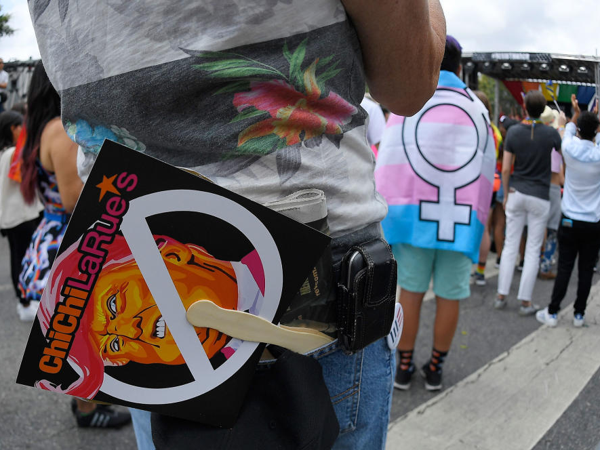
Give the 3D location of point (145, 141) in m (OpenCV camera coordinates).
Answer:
(-0.23, -0.12, 0.81)

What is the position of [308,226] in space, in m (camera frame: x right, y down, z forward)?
(0.01, 0.00, 0.76)

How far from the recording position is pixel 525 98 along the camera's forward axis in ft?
14.6

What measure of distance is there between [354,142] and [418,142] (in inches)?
78.0

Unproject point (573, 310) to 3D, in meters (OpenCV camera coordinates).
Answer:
(2.13, 0.66, 4.31)

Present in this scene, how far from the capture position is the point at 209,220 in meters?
0.70

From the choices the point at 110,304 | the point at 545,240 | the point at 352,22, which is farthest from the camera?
the point at 545,240

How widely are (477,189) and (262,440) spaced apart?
2.30m

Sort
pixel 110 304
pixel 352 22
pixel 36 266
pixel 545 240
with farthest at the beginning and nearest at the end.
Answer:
pixel 545 240, pixel 36 266, pixel 352 22, pixel 110 304

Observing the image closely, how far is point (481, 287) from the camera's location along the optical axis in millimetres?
5355

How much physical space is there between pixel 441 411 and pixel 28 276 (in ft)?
7.41

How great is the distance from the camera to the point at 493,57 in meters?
7.53

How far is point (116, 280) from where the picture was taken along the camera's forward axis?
697mm

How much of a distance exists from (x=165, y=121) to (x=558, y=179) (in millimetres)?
4469

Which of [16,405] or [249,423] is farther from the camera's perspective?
[16,405]

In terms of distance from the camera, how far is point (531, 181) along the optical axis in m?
4.57

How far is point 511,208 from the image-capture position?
15.6ft

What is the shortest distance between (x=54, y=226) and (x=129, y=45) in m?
2.34

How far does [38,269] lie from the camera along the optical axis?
2.77m

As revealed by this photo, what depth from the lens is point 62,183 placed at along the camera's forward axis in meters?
2.37

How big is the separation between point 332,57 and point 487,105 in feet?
16.6

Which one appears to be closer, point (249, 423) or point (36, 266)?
point (249, 423)

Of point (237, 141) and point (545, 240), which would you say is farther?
point (545, 240)
